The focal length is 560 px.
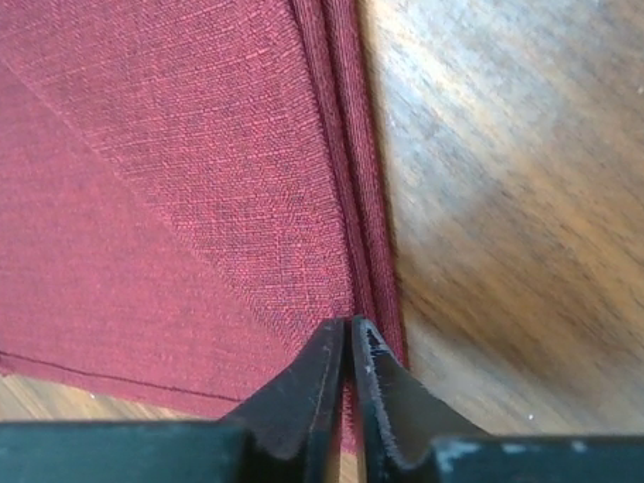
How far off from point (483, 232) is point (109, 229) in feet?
0.483

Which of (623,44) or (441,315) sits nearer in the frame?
(623,44)

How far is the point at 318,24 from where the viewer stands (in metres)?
0.142

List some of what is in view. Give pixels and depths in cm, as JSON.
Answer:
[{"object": "napkin", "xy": [143, 156], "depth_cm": 18.8}]

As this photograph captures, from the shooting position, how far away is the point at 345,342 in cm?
13.7

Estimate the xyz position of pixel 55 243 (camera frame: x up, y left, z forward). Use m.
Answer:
(-0.001, 0.114, 0.244)

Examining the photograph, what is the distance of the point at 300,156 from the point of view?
15.5 cm

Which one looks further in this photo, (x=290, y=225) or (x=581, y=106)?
(x=290, y=225)

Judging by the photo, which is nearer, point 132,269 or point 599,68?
point 599,68

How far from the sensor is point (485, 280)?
144 mm

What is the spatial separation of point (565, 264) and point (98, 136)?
0.513 ft

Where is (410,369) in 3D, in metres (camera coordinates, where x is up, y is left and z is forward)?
(-0.024, -0.017, 0.103)

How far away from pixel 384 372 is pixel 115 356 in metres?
0.178

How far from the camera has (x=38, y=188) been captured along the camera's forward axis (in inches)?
9.35

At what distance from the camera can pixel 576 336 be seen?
0.135 m

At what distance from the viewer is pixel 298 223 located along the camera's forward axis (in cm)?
16.1

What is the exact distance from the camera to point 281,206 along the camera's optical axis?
0.163 metres

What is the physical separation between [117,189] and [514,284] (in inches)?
5.77
